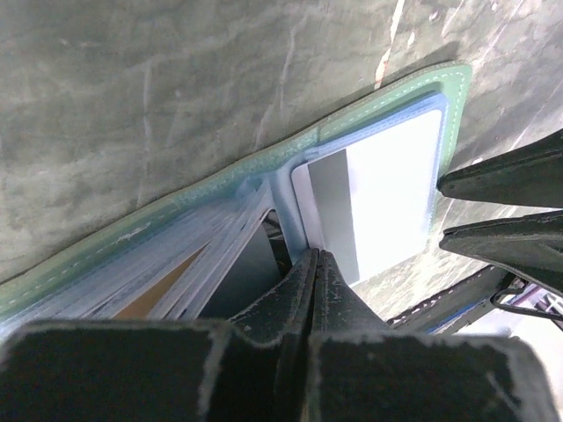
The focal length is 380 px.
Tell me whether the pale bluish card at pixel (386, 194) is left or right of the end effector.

The answer is right.

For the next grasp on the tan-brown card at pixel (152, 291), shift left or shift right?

Left!

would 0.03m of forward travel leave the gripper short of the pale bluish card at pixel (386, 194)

No.

